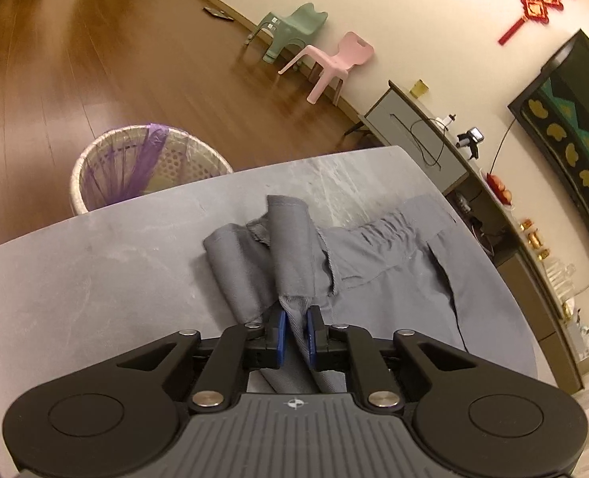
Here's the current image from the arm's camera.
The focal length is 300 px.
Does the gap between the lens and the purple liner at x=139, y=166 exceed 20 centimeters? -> yes
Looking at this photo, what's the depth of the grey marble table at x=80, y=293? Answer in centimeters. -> 12.3 centimeters
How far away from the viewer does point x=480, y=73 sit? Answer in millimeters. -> 1426 millimeters
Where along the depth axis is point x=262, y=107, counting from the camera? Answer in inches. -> 56.5 inches
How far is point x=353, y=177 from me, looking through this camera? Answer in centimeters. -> 36.8 centimeters
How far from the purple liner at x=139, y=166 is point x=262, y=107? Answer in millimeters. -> 1073 millimeters
